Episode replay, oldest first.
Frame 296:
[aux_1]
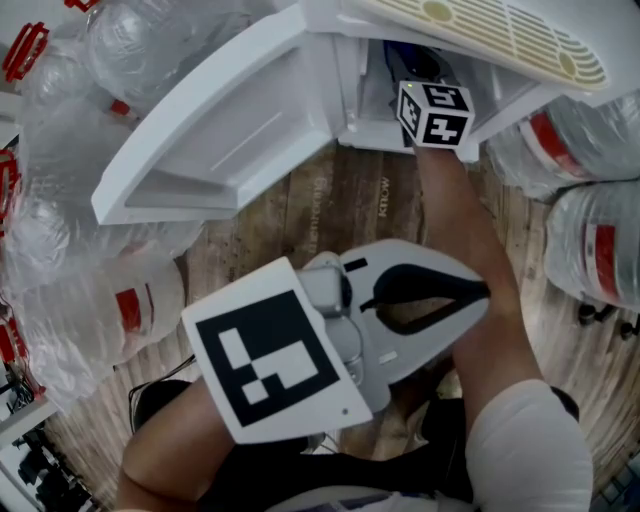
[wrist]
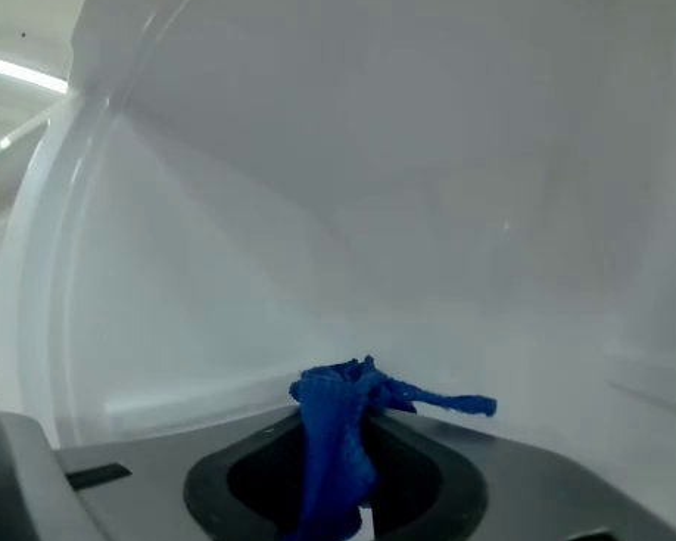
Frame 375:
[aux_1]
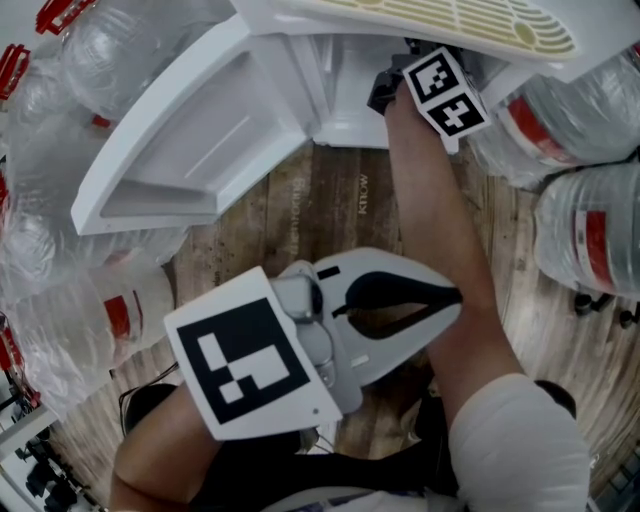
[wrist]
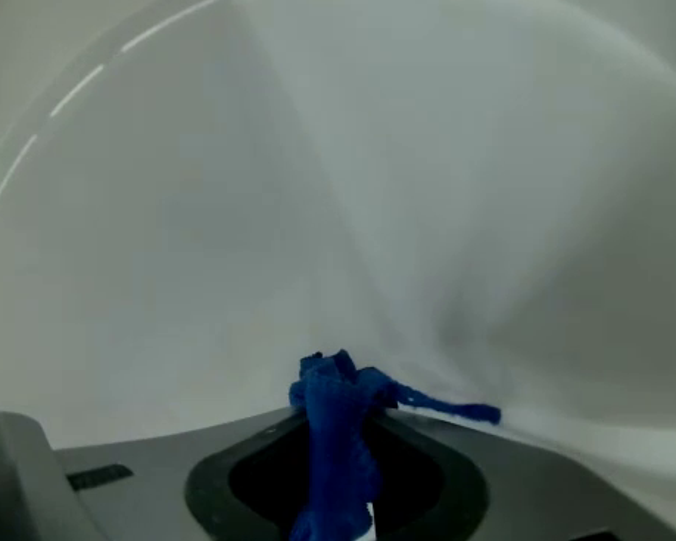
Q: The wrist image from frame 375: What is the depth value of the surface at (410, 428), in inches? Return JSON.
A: {"answer_in": 3}
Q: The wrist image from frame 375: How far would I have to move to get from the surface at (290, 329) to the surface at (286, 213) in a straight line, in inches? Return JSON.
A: {"answer_in": 4}
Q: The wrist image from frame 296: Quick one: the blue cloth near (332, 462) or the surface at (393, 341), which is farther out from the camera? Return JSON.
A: {"answer": "surface at (393, 341)"}
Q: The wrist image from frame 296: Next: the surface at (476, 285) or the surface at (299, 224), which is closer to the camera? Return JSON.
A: {"answer": "surface at (476, 285)"}
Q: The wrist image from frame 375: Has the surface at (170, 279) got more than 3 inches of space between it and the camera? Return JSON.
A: {"answer": true}
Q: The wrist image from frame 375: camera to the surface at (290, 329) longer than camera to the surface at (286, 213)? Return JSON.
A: {"answer": false}
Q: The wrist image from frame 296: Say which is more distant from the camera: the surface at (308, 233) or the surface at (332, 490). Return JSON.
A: {"answer": "surface at (308, 233)"}
